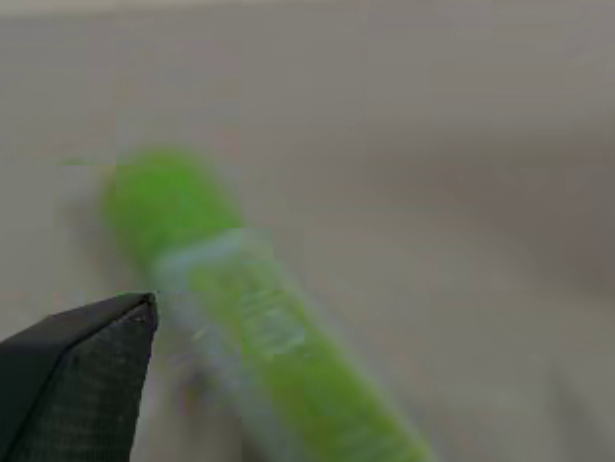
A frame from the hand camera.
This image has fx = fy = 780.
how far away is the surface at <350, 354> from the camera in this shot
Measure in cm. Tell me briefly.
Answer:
About 15.9 cm from the camera.
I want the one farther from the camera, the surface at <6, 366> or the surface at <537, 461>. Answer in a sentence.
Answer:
The surface at <537, 461> is further away.
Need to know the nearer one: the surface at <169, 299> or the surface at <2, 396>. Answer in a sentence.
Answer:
The nearer one is the surface at <2, 396>.
